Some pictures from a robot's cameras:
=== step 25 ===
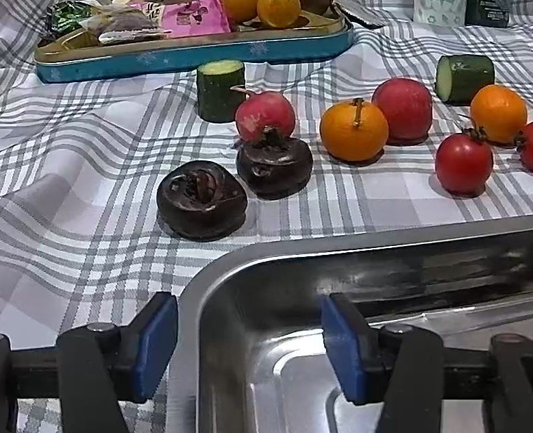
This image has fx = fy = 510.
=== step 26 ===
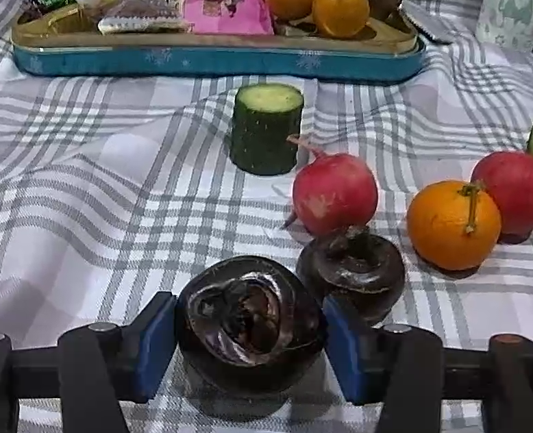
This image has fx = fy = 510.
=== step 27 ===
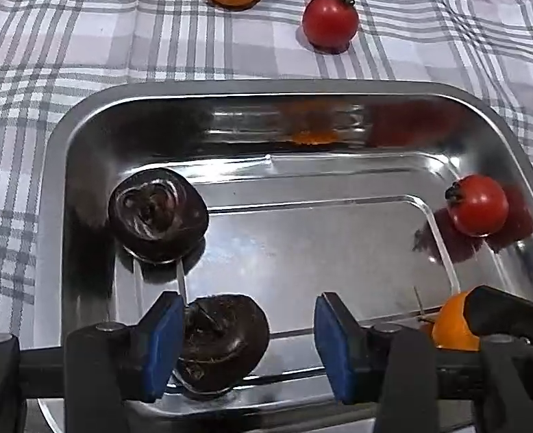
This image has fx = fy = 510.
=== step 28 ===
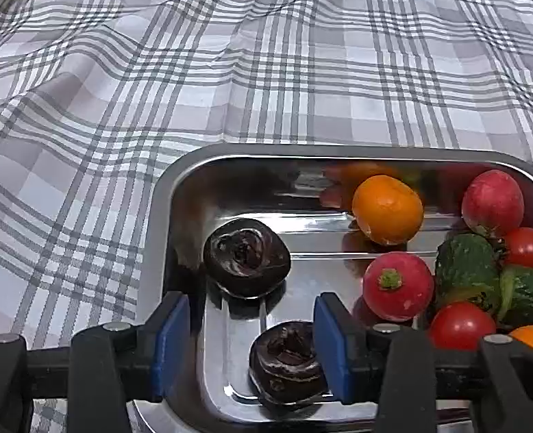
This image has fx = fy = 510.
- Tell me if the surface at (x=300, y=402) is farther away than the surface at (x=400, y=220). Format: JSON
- {"estimate": false}
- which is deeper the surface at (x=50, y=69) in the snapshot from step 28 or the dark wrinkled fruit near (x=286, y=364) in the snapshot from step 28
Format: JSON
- {"estimate": "surface at (x=50, y=69) in the snapshot from step 28"}
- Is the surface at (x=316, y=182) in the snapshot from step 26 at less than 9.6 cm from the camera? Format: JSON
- {"estimate": false}
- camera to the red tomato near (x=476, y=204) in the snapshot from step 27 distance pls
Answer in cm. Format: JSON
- {"estimate_cm": 25}
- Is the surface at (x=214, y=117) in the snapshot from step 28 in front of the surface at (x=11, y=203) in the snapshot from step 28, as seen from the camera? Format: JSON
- {"estimate": false}
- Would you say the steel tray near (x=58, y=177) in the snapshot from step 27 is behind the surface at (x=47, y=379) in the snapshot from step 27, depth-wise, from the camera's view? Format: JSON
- {"estimate": true}
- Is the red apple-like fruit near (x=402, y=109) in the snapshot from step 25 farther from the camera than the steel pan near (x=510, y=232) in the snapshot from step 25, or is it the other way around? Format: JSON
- {"estimate": "red apple-like fruit"}
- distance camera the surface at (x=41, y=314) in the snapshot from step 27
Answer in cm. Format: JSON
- {"estimate_cm": 18}
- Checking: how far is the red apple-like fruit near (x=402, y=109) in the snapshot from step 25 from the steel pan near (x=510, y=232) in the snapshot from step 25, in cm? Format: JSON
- {"estimate_cm": 12}
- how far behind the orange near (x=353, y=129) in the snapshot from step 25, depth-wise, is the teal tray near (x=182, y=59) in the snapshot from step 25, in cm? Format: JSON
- {"estimate_cm": 14}
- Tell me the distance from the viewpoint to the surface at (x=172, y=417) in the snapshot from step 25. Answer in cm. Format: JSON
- {"estimate_cm": 16}
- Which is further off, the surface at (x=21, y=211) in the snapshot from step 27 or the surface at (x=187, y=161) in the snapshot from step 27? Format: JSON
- {"estimate": "surface at (x=187, y=161) in the snapshot from step 27"}
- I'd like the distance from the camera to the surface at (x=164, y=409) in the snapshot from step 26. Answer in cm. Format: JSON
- {"estimate_cm": 16}
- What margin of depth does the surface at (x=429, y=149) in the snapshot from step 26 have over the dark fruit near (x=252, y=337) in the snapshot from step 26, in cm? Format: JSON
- {"estimate_cm": 15}
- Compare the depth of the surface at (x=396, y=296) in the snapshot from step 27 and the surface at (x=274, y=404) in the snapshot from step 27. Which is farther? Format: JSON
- {"estimate": "surface at (x=396, y=296) in the snapshot from step 27"}
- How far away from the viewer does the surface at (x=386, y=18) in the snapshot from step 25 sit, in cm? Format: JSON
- {"estimate_cm": 56}
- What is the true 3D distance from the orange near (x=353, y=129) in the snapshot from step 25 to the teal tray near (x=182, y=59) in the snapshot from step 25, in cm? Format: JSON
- {"estimate_cm": 20}
